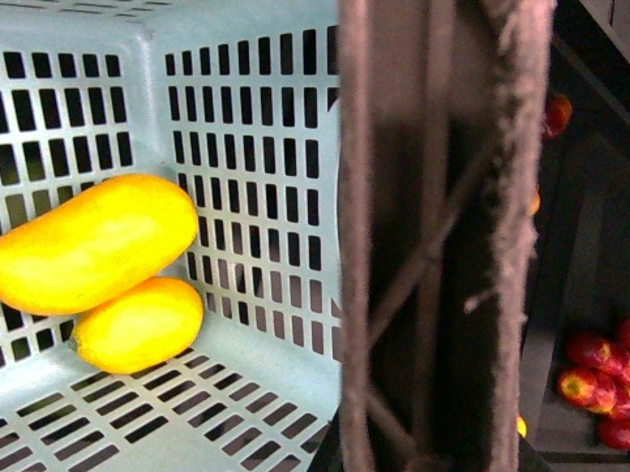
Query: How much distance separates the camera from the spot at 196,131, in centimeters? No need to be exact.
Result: 31 cm
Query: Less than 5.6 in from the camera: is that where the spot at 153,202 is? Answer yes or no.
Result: no
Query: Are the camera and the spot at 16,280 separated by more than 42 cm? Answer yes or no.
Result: no
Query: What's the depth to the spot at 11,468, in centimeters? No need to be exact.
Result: 25 cm
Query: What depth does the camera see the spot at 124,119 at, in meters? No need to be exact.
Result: 0.31 m
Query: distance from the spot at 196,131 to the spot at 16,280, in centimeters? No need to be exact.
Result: 12 cm
